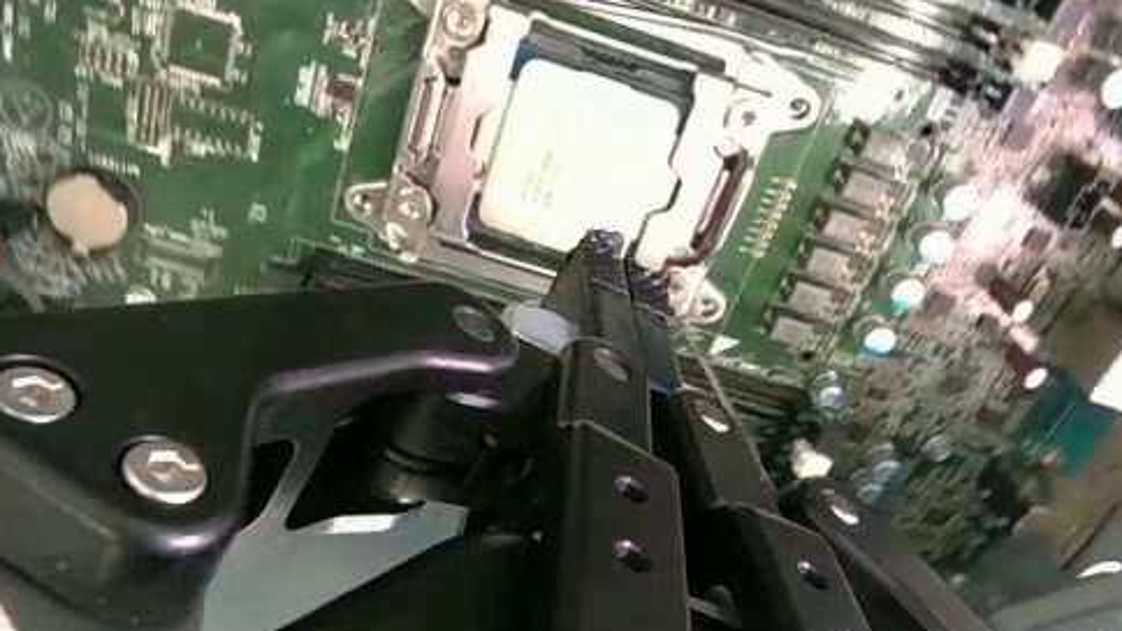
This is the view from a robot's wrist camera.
the cpu at [576, 163] - width (cm):
4.5
the cpu at [576, 163] depth value (cm):
21.9
